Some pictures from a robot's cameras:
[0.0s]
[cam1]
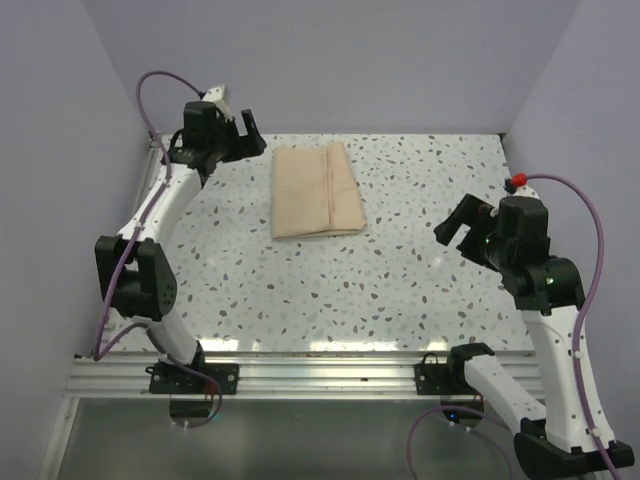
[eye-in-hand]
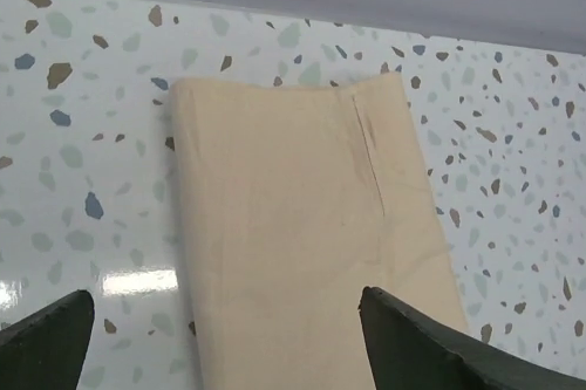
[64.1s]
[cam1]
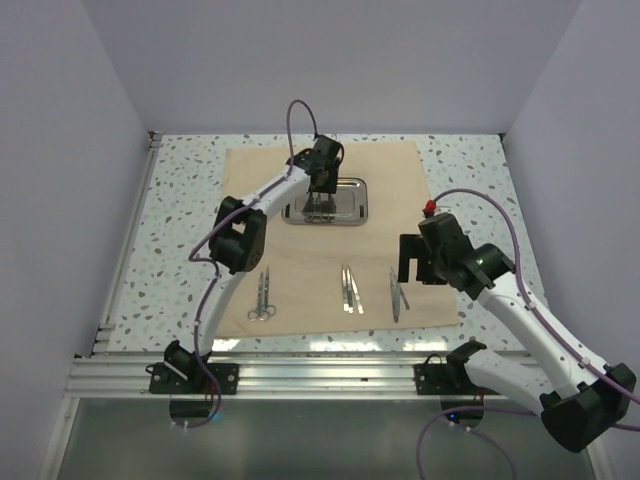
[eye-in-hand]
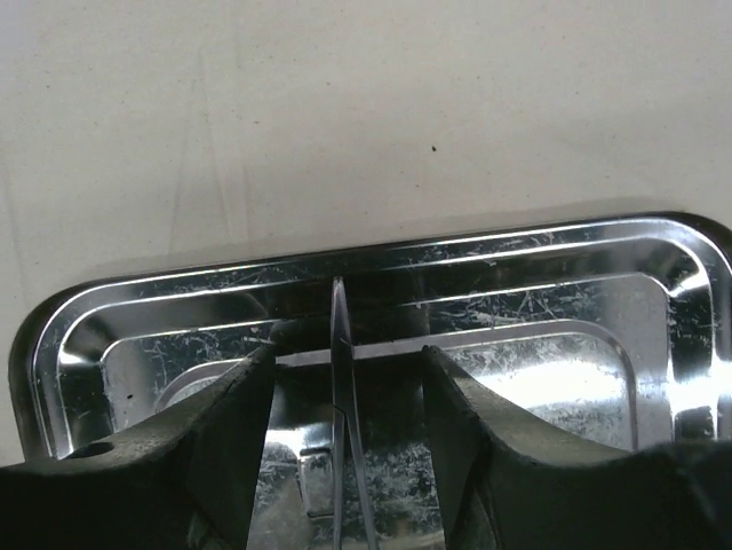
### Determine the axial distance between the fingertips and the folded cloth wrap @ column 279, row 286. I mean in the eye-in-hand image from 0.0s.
Roughly 11.3 cm

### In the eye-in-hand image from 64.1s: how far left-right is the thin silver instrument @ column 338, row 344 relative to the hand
0.3 cm left

